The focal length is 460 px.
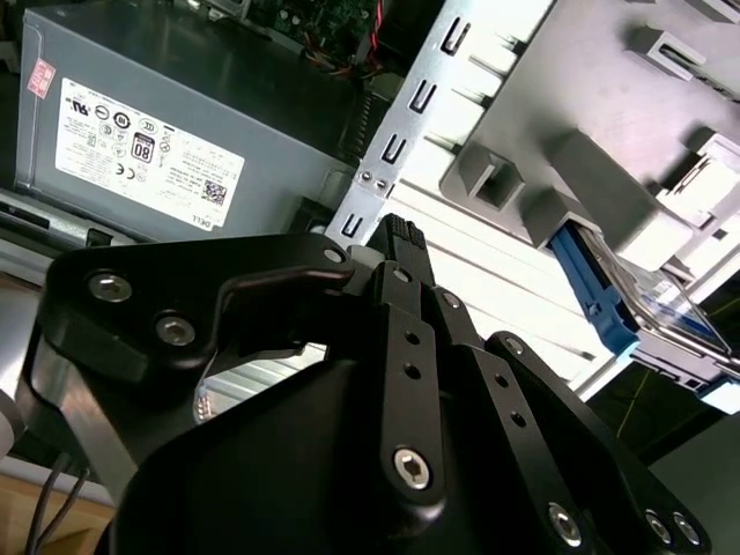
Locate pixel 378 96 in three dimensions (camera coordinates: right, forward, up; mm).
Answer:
(7, 315, 123)

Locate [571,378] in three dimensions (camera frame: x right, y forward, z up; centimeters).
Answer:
(21.3, 47.7, -10.9)

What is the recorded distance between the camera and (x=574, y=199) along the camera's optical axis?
1.149 ft

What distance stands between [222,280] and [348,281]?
3.6 cm

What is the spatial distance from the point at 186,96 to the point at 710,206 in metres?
0.370

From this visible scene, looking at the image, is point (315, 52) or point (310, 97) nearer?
point (310, 97)

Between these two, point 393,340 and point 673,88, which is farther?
point 673,88

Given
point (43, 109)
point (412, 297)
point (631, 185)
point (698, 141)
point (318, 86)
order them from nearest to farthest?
point (412, 297) → point (43, 109) → point (631, 185) → point (318, 86) → point (698, 141)

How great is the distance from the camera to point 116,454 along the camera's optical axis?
64 mm

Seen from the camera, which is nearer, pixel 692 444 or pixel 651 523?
pixel 651 523

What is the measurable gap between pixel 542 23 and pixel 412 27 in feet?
0.579

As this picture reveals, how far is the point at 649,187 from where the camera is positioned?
0.350 metres

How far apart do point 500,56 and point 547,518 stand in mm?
317

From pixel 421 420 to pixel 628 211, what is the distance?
0.211 metres

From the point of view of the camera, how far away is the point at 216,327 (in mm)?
77

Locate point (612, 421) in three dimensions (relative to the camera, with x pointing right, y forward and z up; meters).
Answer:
(0.889, 1.653, -0.534)

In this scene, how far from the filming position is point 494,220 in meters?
0.375

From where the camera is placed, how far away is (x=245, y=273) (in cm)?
9.2

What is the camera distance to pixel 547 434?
102 mm

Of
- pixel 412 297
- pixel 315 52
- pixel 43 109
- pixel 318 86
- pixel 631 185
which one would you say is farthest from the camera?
pixel 315 52

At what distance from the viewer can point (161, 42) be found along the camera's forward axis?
206 mm

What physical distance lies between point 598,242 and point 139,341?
31.9cm

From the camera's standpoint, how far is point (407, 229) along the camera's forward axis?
0.159 meters
